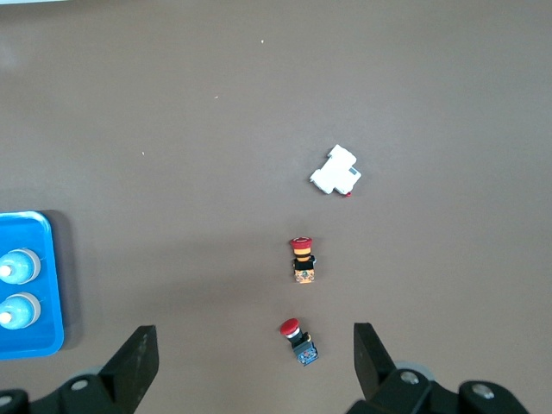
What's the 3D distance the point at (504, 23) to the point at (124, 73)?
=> 26.8 in
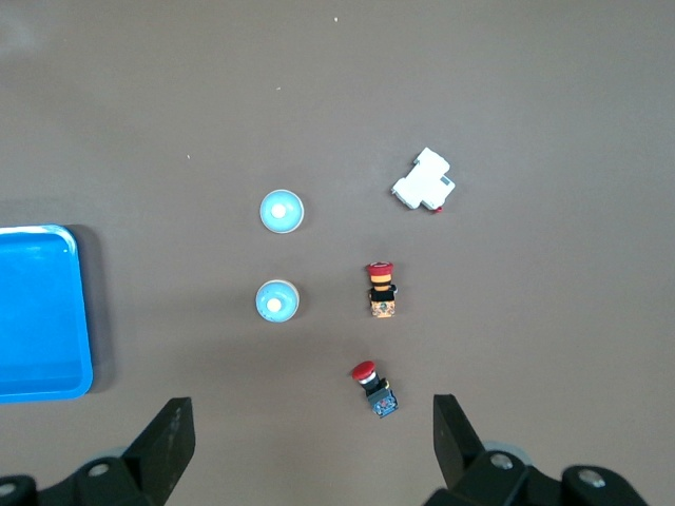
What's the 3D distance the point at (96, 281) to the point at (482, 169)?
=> 24.0 in
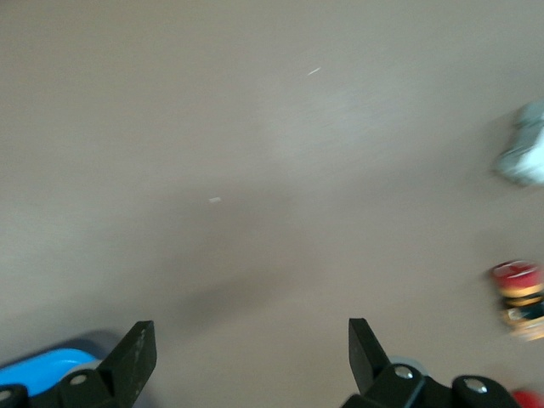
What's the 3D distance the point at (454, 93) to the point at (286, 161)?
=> 7.4 in
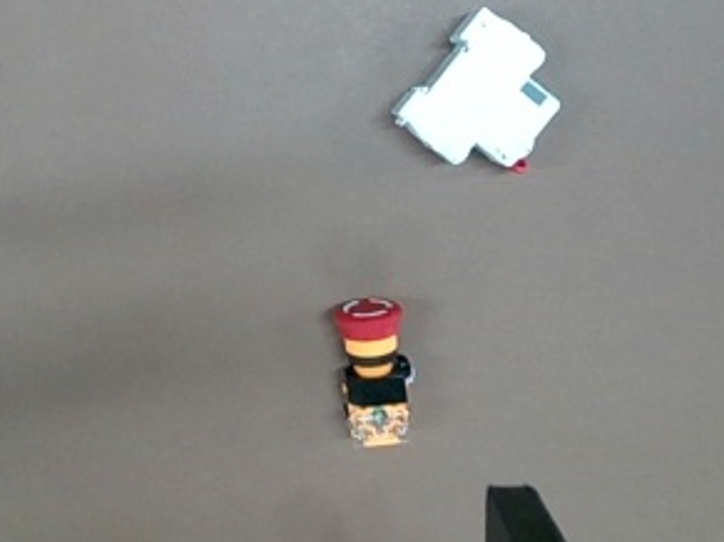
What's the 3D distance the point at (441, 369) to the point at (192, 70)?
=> 8.8 in
